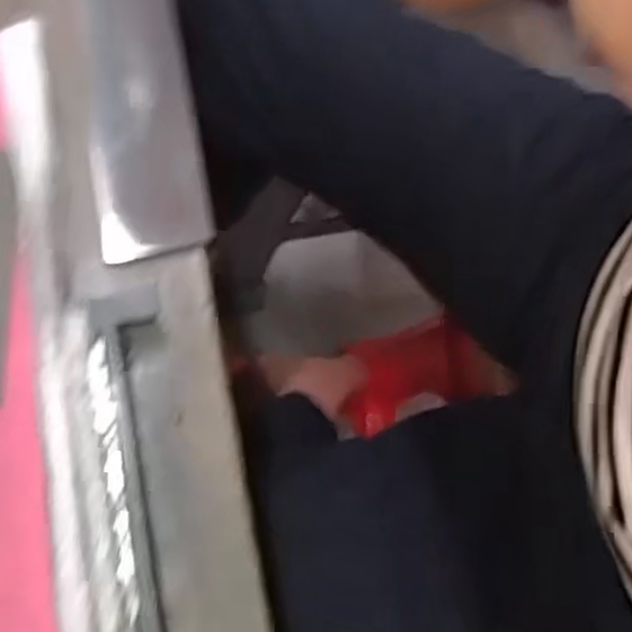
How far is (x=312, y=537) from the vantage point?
0.557 metres

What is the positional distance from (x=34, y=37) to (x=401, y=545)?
1.211 feet

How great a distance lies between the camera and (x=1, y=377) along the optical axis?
345mm

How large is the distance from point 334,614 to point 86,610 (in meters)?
0.270

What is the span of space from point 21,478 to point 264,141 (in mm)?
317

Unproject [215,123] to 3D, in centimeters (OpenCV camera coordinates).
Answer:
(-6.9, -13.4, 56.6)

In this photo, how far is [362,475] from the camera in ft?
1.851

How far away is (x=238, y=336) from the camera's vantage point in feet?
3.447

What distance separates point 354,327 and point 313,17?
58.0 centimetres

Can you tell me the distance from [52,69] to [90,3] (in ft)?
0.134

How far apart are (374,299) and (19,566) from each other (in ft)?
2.649

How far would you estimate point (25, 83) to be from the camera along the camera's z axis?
37.7 cm

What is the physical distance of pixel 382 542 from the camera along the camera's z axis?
0.548 meters

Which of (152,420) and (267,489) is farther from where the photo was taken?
(267,489)

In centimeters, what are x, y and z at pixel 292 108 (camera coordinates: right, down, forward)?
(-1.7, -14.5, 57.3)

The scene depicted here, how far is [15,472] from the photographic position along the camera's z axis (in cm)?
33.7

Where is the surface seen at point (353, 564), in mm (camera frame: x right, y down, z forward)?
(21, 154, 554)

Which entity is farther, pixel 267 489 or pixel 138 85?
pixel 267 489

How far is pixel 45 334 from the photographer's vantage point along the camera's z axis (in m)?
0.347

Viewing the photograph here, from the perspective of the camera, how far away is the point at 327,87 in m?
0.573
